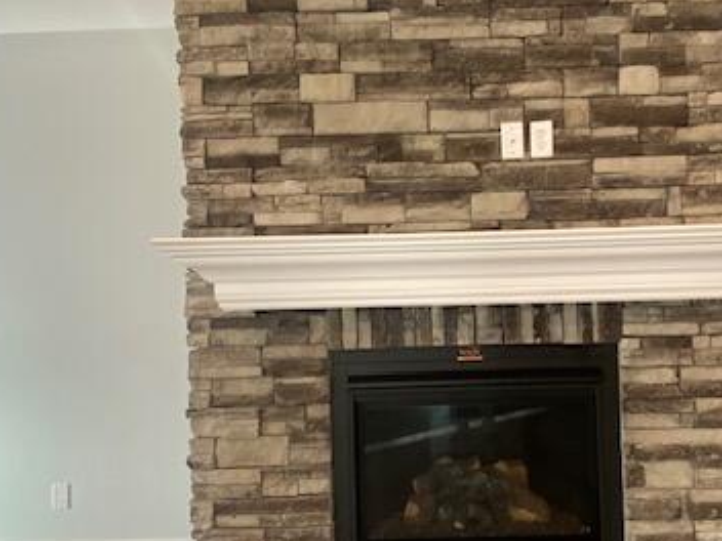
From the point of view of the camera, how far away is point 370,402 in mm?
2777

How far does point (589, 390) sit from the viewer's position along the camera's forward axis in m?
2.68

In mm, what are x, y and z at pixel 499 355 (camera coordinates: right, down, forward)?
(462, 284, 2709)

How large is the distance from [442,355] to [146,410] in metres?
1.40

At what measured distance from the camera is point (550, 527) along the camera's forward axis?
2733mm

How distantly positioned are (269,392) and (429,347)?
1.80ft

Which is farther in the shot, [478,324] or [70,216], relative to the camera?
[70,216]

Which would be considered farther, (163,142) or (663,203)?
(163,142)

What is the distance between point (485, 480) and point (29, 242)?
2.10m

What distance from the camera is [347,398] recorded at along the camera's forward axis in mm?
2772

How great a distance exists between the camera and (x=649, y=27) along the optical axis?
262 cm

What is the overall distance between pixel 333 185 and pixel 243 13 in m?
0.63

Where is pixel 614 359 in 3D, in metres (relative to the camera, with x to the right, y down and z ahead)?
(0.84, 0.30, 2.67)

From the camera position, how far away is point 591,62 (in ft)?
8.67

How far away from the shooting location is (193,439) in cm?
280

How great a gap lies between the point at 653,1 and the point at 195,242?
5.39 ft

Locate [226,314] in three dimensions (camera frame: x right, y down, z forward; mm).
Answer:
(-436, 148, 2804)

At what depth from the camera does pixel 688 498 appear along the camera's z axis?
2591 mm

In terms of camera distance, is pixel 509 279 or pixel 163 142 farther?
pixel 163 142

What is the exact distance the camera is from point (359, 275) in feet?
8.37

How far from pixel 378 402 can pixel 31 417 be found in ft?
5.30
